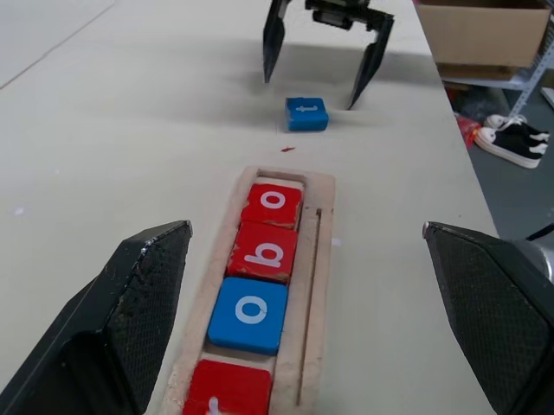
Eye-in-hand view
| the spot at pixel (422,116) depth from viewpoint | 11.1 in. |
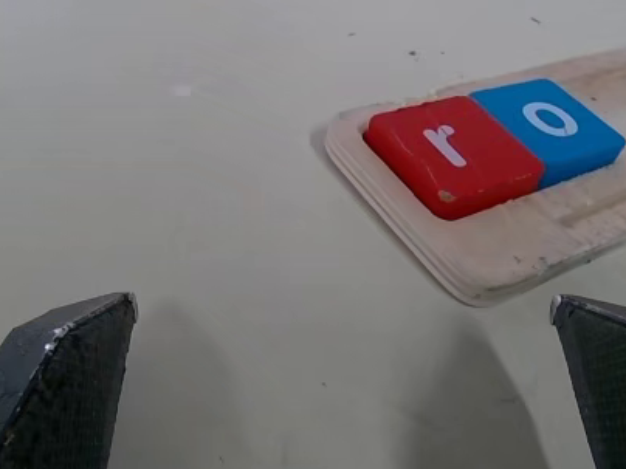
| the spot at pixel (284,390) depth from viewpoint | 4.1 in. |
